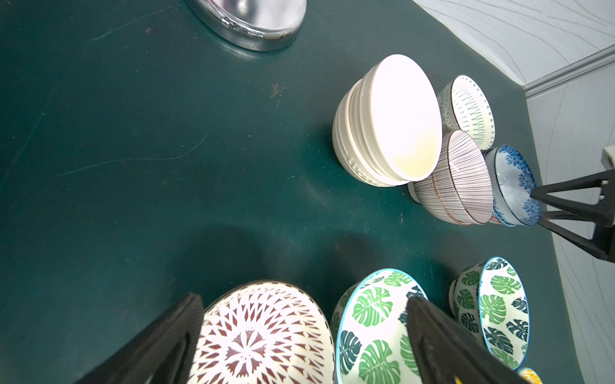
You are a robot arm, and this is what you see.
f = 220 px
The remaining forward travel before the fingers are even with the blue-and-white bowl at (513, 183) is 24.4 cm.
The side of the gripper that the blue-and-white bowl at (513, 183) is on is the right.
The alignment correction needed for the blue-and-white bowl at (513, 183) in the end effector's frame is 33.1 cm to the right and 6.0 cm down.
